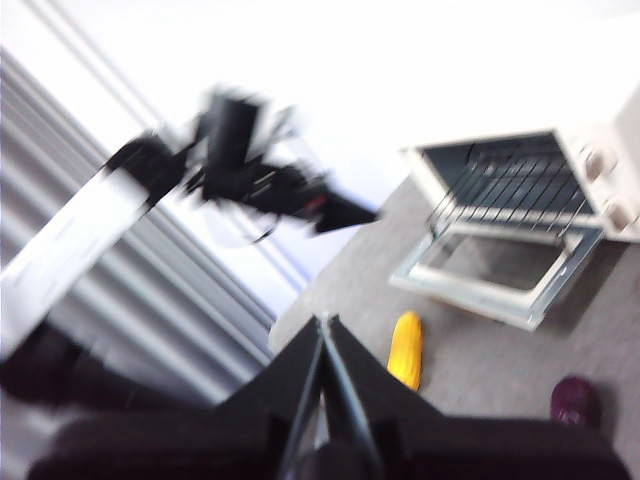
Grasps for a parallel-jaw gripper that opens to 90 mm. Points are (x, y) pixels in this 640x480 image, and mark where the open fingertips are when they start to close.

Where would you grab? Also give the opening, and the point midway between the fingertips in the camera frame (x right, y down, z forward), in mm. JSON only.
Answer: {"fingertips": [[393, 377], [430, 363]], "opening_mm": 62, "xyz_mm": [118, 188, 640]}

